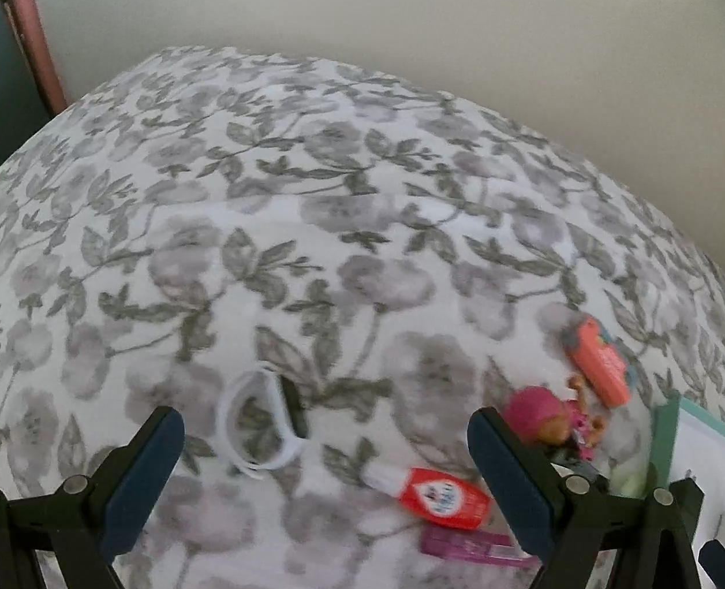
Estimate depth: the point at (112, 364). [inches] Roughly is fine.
8 in

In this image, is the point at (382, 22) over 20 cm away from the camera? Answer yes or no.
yes

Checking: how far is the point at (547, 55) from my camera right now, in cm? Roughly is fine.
34 cm

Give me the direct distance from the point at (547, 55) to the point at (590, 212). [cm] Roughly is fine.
22 cm

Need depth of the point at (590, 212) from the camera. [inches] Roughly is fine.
13 in

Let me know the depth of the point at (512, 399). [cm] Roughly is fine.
20 cm

